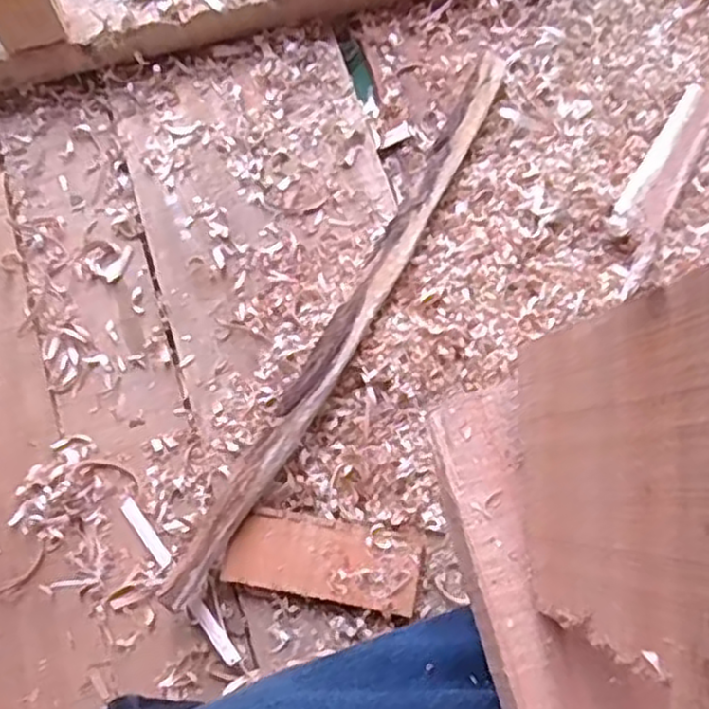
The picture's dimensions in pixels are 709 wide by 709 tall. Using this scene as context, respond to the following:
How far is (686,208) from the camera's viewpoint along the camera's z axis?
51.5 centimetres

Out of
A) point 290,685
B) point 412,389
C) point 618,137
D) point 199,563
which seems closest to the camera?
point 290,685

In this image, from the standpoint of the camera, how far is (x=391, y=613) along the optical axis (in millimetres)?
442

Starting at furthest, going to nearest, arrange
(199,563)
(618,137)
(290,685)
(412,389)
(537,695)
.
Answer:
(618,137)
(412,389)
(199,563)
(290,685)
(537,695)

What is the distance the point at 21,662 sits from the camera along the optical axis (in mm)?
440

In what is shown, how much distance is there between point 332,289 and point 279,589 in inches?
7.78

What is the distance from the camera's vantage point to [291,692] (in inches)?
11.27

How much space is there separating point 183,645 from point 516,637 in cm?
24.9

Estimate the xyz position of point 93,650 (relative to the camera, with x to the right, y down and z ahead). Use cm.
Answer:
(-15.6, 17.7, 44.3)

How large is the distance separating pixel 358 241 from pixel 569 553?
31.3 centimetres

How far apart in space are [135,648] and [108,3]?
428 mm

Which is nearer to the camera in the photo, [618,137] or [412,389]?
[412,389]

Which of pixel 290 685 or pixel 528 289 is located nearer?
pixel 290 685

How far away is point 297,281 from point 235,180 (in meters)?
0.088

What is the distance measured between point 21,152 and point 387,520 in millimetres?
362

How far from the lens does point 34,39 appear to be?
1.627 ft

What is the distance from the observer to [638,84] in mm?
546

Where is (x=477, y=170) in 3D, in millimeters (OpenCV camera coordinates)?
(88, -132, 530)

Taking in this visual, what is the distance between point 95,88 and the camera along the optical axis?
0.538 m

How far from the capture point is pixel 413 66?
558 millimetres

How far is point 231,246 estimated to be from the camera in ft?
1.683

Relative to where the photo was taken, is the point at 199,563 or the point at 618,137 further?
the point at 618,137

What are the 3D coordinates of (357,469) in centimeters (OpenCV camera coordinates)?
(0.2, 7.4, 47.4)
